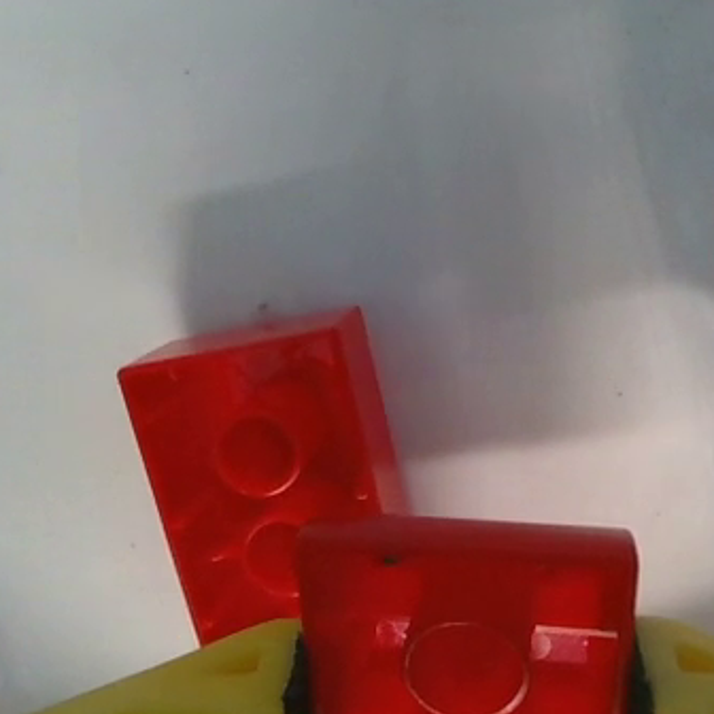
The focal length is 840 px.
the red brick located at 468,676 from gripper fingertips:
1.5 cm
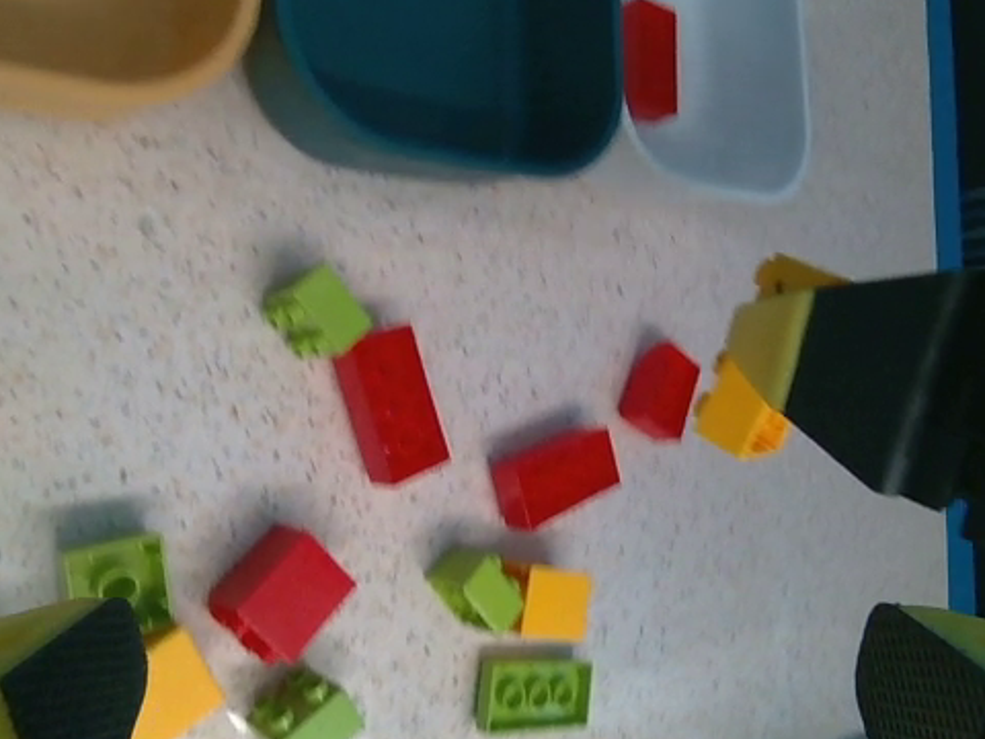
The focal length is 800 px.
the red brick located at 649,58 from gripper fingertips:
41.7 cm
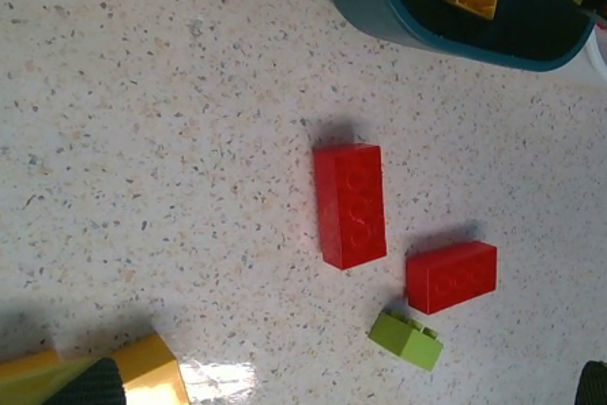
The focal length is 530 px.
the red bricks from gripper fingertips:
19.2 cm
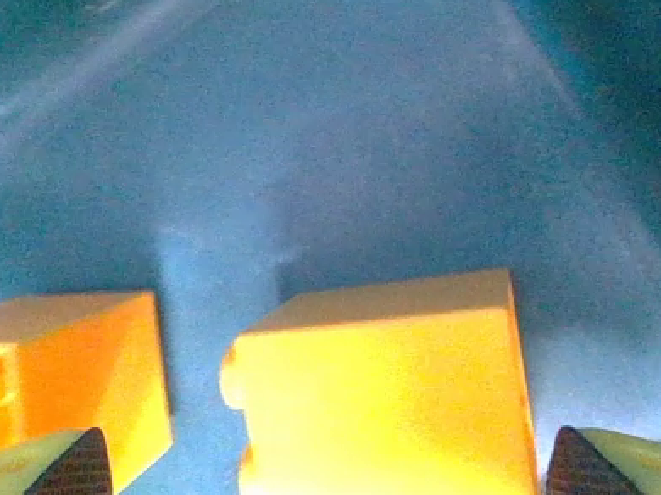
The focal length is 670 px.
the yellow brick located at 385,414 from gripper fingertips:
1.3 cm
